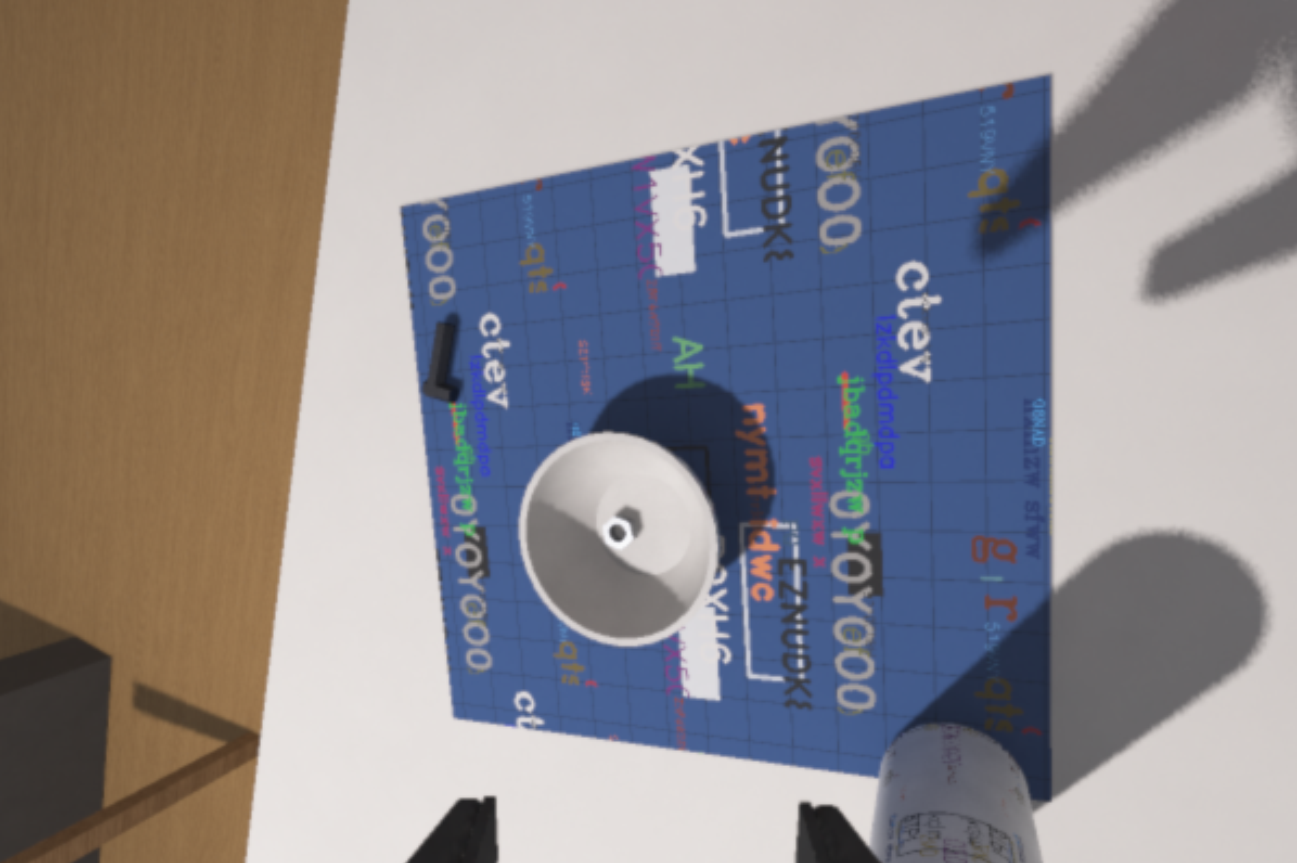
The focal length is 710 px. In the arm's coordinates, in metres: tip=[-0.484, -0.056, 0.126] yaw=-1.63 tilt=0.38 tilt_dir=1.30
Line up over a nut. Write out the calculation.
Nut: at (612, 532)
Going straight down, the gripper lands at: (810, 571)
Gap right in the image ≈ -0.086 m
Gap up in the image ≈ 0.009 m
Image right, in the arm's axes = (cos(yaw), sin(yaw)) = (cos(-1.63), sin(-1.63)) = (-0.059, -0.998)
Image up, in the arm's axes = (-sin(yaw), cos(yaw)) = (0.998, -0.059)
Move = gap right × image right + gap up × image up = -0.086 × (-0.059, -0.998) + 0.009 × (0.998, -0.059) = (0.014, 0.085) m
New position = tip + move = (-0.484, -0.056) + (0.014, 0.085) = (-0.470, 0.029) m
Length of the move = √(0.014² + 0.085²) = 0.086 m
Lined up to begin with (within 0.02 m)? 0.086 ≥ 0.02, so no
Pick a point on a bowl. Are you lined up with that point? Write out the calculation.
Bowl: at (604, 573)
Going straight down, the gripper lands at: (810, 571)
Gap right in the image ≈ -0.089 m
Gap up in the image ≈ -0.010 m
Image right, in the arm's axes = (cos(yaw), sin(yaw)) = (cos(-1.63), sin(-1.63)) = (-0.059, -0.998)
Image up, in the arm's axes = (-sin(yaw), cos(yaw)) = (0.998, -0.059)
Move = gap right × image right + gap up × image up = -0.089 × (-0.059, -0.998) + (-0.010) × (0.998, -0.059) = (-0.005, 0.089) m
New position = tip + move = (-0.484, -0.056) + (-0.005, 0.089) = (-0.489, 0.033) m
Length of the move = √((-0.005)² + 0.089²) = 0.089 m
Lined up (within 0.02 m)? 0.089 ≥ 0.02, so no
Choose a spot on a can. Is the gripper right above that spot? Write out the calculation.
Can: at (970, 855)
Going straight down, the gripper lands at: (810, 571)
Gap right in the image ≈ 0.061 m
Gap up in the image ≈ -0.051 m
Image right, in the arm's axes = (cos(yaw), sin(yaw)) = (cos(-1.63), sin(-1.63)) = (-0.059, -0.998)
Image up, in the arm's axes = (-sin(yaw), cos(yaw)) = (0.998, -0.059)
Move = gap right × image right + gap up × image up = 0.061 × (-0.059, -0.998) + (-0.051) × (0.998, -0.059) = (-0.054, -0.058) m
New position = tip + move = (-0.484, -0.056) + (-0.054, -0.058) = (-0.538, -0.114) m
Length of the move = √((-0.054)² + (-0.058)²) = 0.079 m
Lined up (within 0.02 m)? 0.079 ≥ 0.02, so no
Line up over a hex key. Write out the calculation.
Hex key: at (441, 365)
Going straight down, the gripper lands at: (810, 571)
Gap right in the image ≈ -0.176 m
Gap up in the image ≈ 0.081 m
Image right, in the arm's axes = (cos(yaw), sin(yaw)) = (cos(-1.63), sin(-1.63)) = (-0.059, -0.998)
Image up, in the arm's axes = (-sin(yaw), cos(yaw)) = (0.998, -0.059)
Move = gap right × image right + gap up × image up = -0.176 × (-0.059, -0.998) + 0.081 × (0.998, -0.059) = (0.091, 0.171) m
New position = tip + move = (-0.484, -0.056) + (0.091, 0.171) = (-0.393, 0.115) m
Length of the move = √(0.091² + 0.171²) = 0.194 m
Lined up to begin with (within 0.02 m)? 0.194 ≥ 0.02, so no
